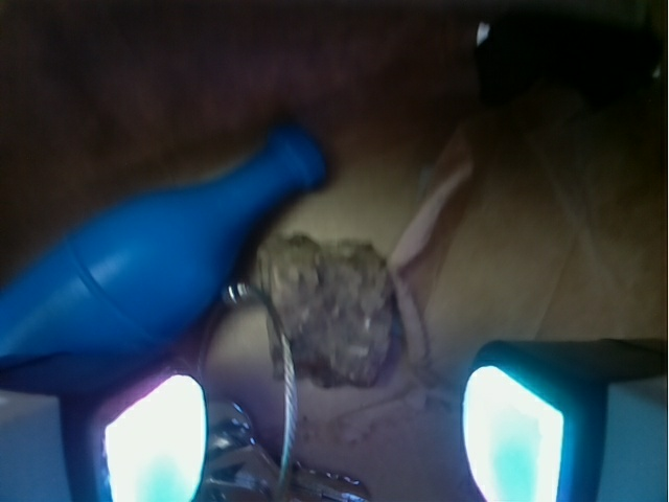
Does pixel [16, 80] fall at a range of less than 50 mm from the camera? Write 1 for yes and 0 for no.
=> 0
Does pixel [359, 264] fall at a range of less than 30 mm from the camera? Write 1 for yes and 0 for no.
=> 0
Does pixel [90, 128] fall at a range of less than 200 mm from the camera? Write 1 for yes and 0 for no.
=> 1
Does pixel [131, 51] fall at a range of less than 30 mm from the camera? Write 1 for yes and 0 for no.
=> 0
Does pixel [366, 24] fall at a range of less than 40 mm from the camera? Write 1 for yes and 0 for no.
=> 0
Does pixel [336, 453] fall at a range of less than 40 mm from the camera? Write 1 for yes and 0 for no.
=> 0
